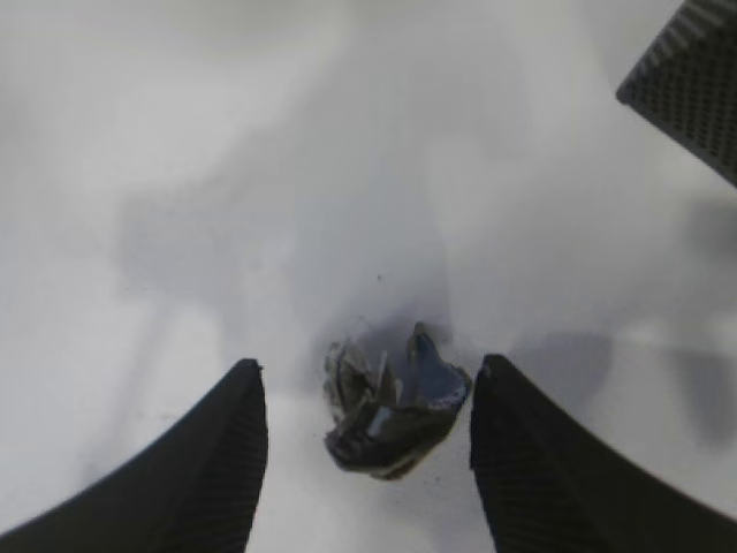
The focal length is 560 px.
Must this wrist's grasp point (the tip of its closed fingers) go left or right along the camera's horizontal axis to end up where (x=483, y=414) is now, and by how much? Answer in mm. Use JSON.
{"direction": "right", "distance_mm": 23}

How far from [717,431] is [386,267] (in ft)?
0.293

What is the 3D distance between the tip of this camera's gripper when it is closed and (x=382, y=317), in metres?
0.023

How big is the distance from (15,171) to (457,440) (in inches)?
5.15

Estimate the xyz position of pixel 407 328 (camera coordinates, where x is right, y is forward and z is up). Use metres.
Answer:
(0.009, 0.141, -0.018)

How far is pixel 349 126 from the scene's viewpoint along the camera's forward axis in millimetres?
140

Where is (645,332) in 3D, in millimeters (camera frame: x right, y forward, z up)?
(67, 138, -19)

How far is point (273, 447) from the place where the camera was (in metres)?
0.143

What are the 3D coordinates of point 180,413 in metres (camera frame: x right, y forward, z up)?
(-0.048, 0.145, -0.040)

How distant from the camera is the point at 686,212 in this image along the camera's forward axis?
137mm

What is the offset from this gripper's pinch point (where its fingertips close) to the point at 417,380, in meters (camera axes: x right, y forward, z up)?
(0.011, -0.006, 0.000)

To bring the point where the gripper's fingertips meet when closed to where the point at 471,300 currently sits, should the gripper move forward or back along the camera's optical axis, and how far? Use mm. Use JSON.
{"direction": "forward", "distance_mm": 19}

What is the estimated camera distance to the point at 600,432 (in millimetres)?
139

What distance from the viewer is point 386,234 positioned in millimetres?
140

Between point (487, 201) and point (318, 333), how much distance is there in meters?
0.053

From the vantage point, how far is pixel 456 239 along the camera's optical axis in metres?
0.140

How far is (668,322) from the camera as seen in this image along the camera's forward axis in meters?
0.138

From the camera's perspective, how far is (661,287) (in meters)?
0.137

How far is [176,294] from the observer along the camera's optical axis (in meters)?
0.144

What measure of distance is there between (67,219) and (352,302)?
0.076 m

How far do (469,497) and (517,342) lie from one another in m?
0.040

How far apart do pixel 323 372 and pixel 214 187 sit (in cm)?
5.4
